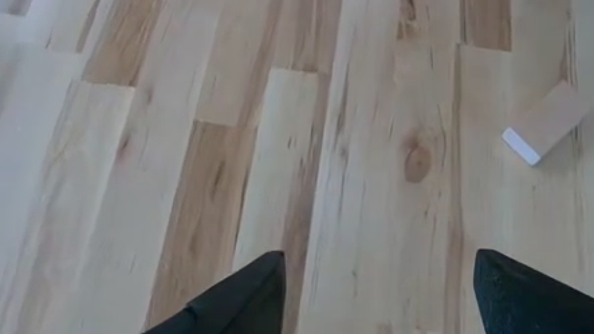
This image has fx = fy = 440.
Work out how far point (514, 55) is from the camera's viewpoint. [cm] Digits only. 32.0
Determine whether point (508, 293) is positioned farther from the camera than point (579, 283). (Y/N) N.
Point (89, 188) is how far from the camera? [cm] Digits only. 29.2
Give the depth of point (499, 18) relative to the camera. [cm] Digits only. 33.2
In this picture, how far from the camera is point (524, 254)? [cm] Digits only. 26.5
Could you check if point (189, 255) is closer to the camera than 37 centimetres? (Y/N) Y.
